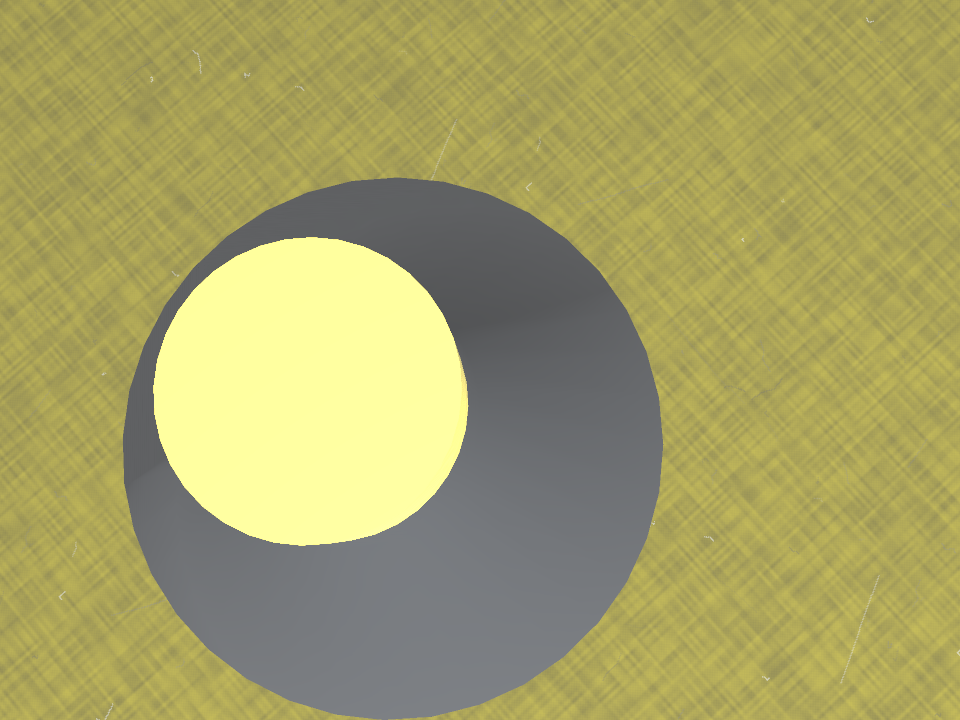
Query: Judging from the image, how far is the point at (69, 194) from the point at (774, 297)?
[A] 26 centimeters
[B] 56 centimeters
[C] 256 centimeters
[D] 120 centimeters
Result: [A]
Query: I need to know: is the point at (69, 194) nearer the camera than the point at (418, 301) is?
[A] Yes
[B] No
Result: [B]
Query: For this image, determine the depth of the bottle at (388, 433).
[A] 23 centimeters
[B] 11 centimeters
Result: [B]
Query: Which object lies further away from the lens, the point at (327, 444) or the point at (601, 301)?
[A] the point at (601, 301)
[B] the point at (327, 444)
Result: [A]
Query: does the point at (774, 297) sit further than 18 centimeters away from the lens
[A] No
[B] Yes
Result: [B]
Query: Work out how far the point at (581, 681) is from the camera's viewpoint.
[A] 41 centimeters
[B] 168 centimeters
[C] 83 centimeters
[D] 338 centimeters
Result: [A]
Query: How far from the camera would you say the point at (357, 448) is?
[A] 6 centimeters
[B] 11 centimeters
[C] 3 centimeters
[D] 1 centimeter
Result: [B]
